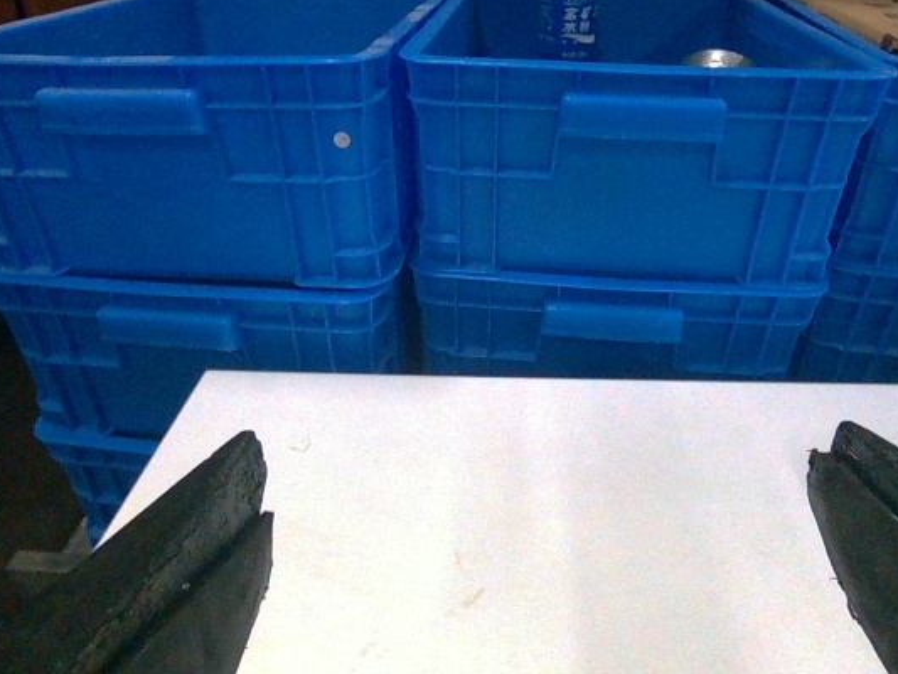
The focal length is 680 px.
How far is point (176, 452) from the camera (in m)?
0.42
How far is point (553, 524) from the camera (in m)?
0.38
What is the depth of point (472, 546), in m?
0.37
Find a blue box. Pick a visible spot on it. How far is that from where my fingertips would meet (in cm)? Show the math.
Where the fingertips would meet: pixel (546, 441), depth ≈ 10.0 cm
Blue box: pixel (632, 164), depth ≈ 45.8 cm
Ahead = object depth - fingertip depth = 45.8 - 10.0 = 35.8 cm
Right of the fingertips ≈ 8.9 cm
Down from the fingertips ≈ -10.6 cm
Distance = √(ahead² + right² + down²) = √(35.8² + 8.9² + (-10.6)²) = 38.4 cm
